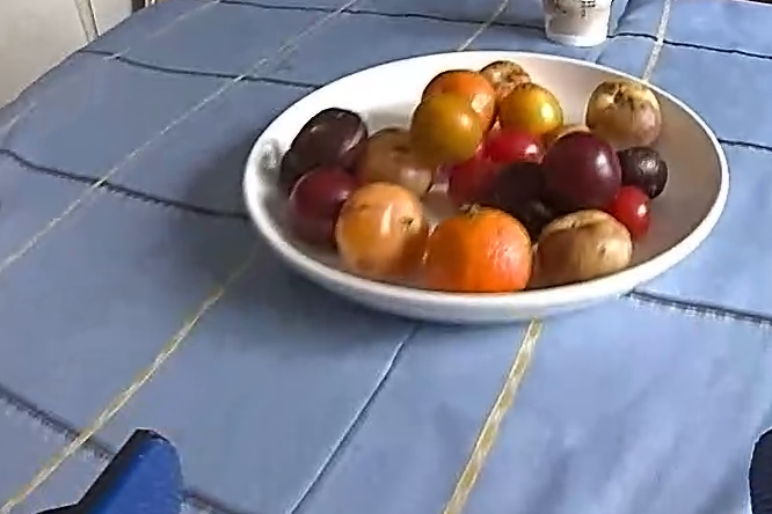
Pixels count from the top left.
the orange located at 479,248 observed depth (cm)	30
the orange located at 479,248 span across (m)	0.05
